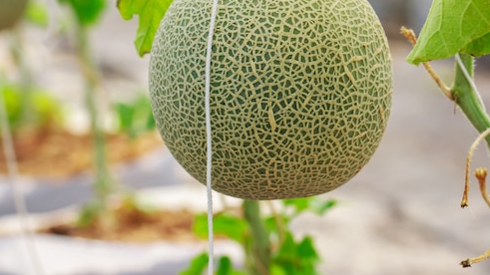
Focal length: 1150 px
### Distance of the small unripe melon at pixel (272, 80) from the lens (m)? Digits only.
0.669

